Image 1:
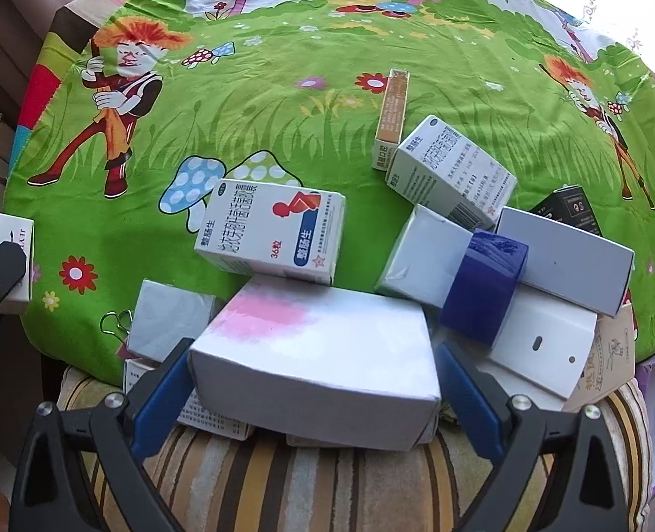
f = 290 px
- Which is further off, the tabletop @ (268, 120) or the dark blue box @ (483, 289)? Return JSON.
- {"value": "tabletop"}
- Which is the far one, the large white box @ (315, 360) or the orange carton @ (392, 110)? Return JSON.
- {"value": "orange carton"}
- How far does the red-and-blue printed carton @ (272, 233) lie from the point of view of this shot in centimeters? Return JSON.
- {"value_cm": 13.0}
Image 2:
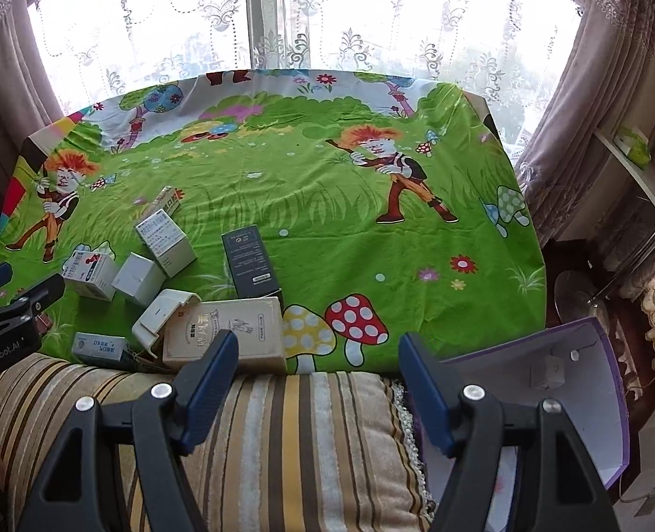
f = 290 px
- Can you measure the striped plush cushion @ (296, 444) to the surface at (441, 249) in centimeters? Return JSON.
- {"value_cm": 27.1}
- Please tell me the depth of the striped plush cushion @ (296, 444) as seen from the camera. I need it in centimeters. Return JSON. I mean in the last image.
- {"value_cm": 15.1}
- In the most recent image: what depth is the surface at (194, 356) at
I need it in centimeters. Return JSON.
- {"value_cm": 19.3}
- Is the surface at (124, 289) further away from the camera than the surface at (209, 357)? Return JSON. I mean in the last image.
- {"value": true}
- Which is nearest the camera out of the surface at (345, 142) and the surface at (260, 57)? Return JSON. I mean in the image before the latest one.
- {"value": "surface at (345, 142)"}
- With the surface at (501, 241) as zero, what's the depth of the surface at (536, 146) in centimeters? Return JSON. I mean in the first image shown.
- {"value_cm": 7.7}
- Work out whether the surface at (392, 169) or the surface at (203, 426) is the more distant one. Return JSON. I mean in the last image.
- {"value": "surface at (392, 169)"}
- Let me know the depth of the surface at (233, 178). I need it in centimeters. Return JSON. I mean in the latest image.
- {"value_cm": 39.3}
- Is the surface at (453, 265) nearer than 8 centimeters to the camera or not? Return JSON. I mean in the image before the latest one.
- {"value": false}
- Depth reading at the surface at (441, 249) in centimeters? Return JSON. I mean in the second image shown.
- {"value_cm": 33.1}
